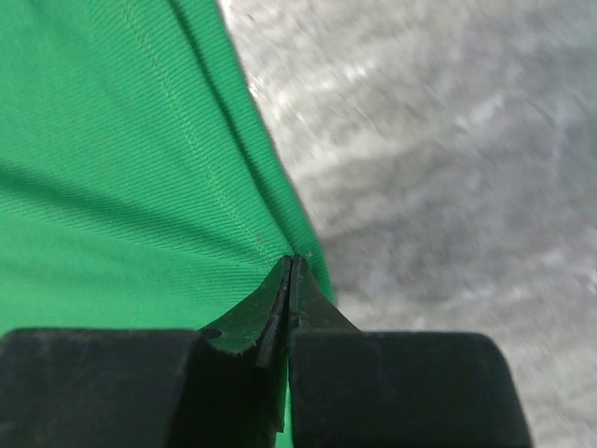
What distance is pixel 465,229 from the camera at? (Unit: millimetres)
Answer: 146 millimetres
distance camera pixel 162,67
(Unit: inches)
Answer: 5.3 inches
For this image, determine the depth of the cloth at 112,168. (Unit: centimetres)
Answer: 15.4 centimetres
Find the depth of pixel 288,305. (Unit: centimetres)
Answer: 9.7 centimetres
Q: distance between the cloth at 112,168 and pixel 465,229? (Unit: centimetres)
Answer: 14.8 centimetres
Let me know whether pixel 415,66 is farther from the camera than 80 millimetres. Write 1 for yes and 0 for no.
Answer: 1
